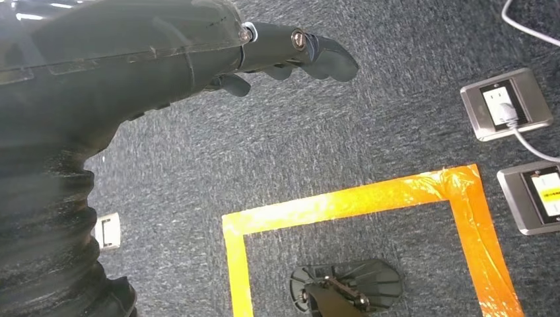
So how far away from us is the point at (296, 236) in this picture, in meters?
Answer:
0.690 meters
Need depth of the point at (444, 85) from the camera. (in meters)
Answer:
0.602 meters
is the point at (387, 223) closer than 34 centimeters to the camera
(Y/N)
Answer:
N
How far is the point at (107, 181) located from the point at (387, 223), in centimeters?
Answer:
95.9 centimeters
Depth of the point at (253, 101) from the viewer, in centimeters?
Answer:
80.0 centimeters
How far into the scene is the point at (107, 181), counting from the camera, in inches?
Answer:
40.6 inches
